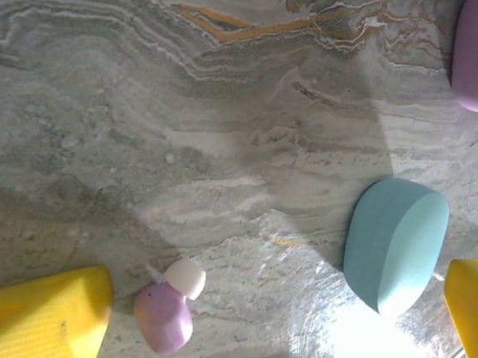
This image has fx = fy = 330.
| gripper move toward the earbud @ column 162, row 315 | 3.3 cm to the left; 1.2 cm down; 0.3 cm back |
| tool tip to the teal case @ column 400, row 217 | 5.8 cm |
